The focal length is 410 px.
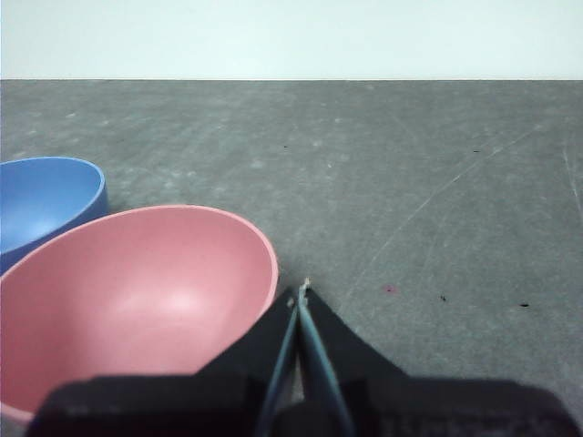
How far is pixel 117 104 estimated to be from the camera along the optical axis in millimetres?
692

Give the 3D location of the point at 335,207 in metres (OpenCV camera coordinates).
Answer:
(0.035, -0.010, 0.395)

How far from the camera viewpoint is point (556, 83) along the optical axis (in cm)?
66.6

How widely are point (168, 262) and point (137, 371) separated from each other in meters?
0.07

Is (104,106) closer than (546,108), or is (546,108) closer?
(546,108)

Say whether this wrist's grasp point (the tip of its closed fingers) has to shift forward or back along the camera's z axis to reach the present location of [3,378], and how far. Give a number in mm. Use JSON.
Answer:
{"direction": "forward", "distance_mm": 54}

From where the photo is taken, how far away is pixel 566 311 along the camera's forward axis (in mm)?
274

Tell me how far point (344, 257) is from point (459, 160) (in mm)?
214

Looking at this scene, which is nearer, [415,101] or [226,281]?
[226,281]

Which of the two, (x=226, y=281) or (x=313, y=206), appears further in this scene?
(x=313, y=206)

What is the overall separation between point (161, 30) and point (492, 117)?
0.59 m

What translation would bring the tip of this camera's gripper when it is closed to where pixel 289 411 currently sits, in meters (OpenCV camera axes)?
(-0.002, 0.008, -0.061)

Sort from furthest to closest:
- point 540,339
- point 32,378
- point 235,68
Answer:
point 235,68, point 540,339, point 32,378

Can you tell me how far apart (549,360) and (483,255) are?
98 millimetres

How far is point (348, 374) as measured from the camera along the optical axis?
0.262 ft

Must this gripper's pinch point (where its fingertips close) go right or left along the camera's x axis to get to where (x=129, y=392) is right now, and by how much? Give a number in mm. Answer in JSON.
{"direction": "left", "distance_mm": 22}

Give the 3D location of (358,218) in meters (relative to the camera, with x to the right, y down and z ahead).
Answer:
(0.055, 0.001, 0.378)

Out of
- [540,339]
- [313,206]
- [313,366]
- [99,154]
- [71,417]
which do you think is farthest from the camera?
[99,154]

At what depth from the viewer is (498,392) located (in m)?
0.06

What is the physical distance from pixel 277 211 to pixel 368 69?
1.481ft

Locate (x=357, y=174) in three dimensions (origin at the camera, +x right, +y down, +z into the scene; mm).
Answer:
(64, -47, 447)

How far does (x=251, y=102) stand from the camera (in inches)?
26.31

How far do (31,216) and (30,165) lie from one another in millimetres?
44

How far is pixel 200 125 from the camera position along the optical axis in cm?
59.2

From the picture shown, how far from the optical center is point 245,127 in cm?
57.7

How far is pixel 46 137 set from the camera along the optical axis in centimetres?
58.2

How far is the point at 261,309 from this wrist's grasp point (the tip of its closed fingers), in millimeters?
86
